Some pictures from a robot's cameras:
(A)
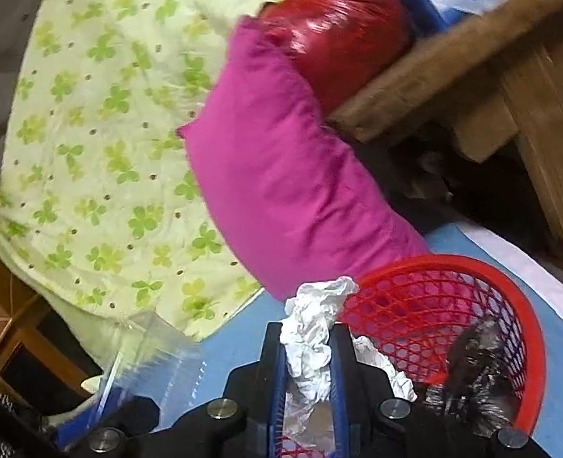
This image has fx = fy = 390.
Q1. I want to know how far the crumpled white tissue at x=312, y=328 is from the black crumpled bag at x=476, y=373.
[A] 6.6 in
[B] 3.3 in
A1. A

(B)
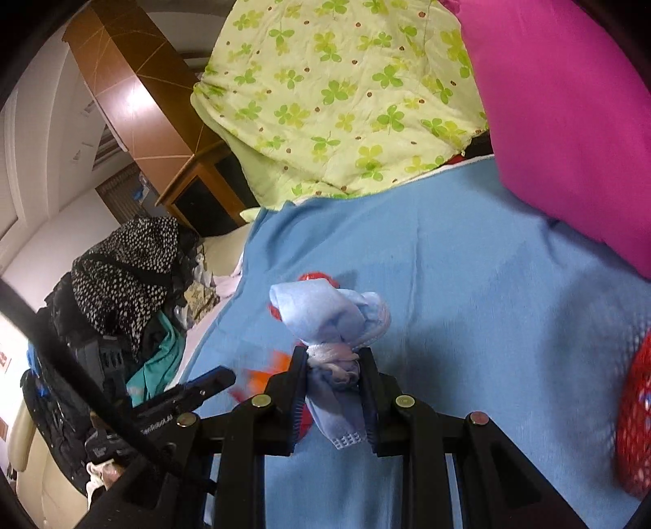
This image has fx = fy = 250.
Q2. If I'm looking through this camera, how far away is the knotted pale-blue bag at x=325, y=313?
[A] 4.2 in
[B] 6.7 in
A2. A

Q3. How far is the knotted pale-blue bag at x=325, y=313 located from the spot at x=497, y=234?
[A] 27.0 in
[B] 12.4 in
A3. B

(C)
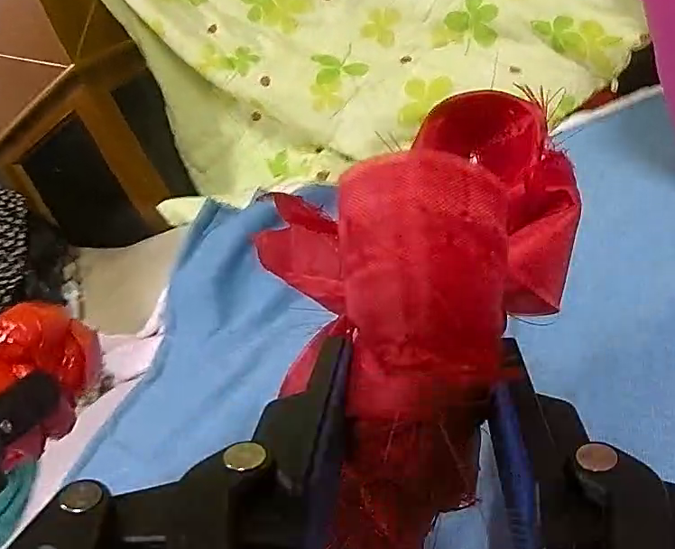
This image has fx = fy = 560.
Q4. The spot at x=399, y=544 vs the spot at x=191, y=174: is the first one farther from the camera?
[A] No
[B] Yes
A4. A

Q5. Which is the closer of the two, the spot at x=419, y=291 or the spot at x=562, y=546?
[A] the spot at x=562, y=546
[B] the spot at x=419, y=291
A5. A

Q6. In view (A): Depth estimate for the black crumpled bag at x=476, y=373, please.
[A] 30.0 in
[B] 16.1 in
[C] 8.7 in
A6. C

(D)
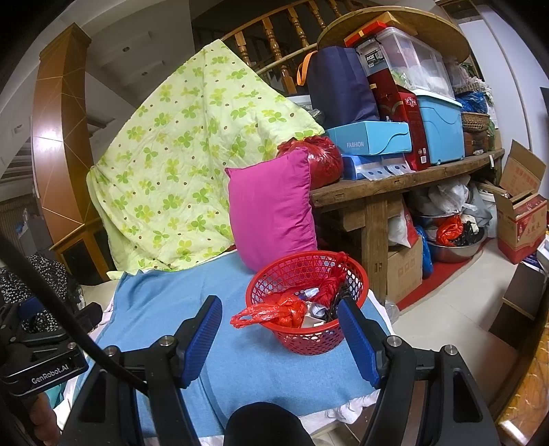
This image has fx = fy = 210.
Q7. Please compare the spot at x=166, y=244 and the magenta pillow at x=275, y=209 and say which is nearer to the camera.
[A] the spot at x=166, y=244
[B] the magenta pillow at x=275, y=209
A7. B

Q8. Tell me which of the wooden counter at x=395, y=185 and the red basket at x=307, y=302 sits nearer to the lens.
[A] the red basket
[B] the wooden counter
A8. A

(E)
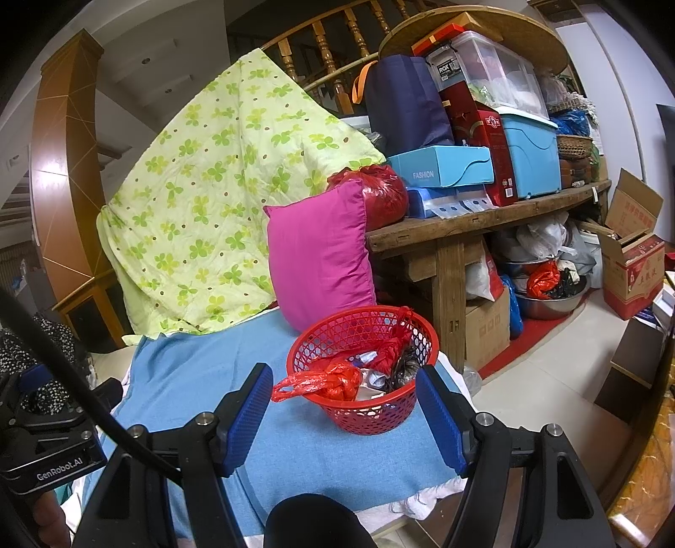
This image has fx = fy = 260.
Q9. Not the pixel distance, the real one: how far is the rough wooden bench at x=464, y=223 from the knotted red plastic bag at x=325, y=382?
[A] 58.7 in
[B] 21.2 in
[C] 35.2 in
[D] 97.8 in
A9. B

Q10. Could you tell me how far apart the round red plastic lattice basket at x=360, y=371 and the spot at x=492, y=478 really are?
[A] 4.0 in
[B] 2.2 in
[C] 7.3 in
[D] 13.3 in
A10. D

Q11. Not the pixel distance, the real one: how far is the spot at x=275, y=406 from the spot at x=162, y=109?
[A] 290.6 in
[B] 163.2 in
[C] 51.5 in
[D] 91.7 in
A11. B

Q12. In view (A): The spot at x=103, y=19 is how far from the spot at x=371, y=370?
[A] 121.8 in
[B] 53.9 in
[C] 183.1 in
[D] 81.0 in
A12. B

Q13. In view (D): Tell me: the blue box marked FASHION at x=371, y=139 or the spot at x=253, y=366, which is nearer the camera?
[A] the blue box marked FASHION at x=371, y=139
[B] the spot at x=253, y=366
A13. B

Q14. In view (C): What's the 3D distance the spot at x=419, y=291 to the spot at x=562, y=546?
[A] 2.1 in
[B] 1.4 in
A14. A

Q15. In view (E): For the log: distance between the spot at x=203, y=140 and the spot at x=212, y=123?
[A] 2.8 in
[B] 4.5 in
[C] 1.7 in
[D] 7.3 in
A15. B

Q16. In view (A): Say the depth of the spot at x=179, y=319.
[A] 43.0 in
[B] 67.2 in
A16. A

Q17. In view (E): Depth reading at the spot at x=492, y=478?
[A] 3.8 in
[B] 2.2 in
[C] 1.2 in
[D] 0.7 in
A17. B

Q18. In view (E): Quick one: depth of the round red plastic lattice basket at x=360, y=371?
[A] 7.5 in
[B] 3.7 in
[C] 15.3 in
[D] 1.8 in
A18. C

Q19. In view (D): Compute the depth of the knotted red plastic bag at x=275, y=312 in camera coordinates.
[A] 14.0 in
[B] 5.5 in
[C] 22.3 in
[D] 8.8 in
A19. A

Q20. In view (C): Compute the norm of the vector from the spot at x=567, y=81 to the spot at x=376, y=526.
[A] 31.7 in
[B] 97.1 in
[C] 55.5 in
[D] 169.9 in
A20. A

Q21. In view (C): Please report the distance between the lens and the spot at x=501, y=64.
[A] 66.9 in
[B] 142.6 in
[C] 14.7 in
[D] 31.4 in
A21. D

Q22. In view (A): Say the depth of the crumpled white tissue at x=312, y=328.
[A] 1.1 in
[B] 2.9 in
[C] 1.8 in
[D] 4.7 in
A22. D

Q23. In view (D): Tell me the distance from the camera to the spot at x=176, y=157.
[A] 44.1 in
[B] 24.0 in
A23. A

